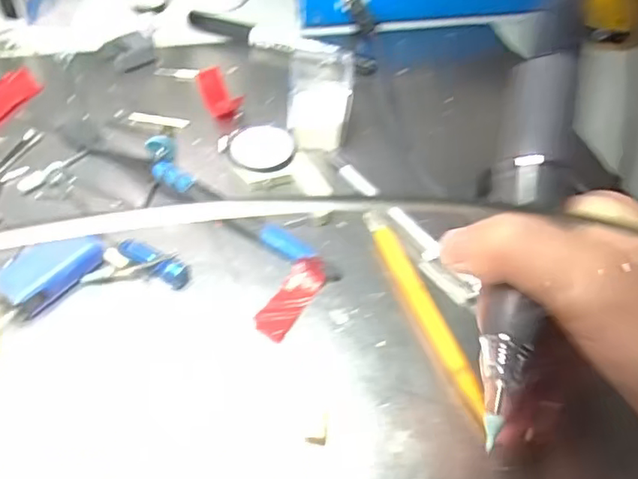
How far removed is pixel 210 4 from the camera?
44.7 cm

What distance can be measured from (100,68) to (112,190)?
0.114 metres

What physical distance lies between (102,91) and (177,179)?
10.9cm

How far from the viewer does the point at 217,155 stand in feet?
1.105

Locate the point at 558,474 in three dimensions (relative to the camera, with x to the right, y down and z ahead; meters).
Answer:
(0.109, 0.107, 0.260)

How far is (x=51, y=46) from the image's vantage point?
41.3cm

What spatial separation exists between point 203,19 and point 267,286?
9.24 inches

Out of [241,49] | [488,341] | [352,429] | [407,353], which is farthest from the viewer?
[241,49]

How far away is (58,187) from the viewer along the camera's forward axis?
310 millimetres

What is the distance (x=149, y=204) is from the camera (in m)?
0.310

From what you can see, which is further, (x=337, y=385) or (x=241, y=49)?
(x=241, y=49)

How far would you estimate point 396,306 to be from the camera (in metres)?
0.274

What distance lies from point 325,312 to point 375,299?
2.5 cm

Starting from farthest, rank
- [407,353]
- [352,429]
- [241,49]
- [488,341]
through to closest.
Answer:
[241,49], [407,353], [352,429], [488,341]

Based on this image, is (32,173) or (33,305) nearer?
(33,305)

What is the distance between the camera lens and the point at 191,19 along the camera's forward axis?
41.7 centimetres

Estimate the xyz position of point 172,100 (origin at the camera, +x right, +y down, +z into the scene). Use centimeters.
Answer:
(-9.4, -8.9, 36.7)

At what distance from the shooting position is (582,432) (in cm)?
26.1

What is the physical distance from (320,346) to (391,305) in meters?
0.041

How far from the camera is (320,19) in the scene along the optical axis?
1.412 ft

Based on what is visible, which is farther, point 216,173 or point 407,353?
point 216,173

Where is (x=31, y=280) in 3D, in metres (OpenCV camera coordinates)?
(-0.129, 0.018, 0.256)
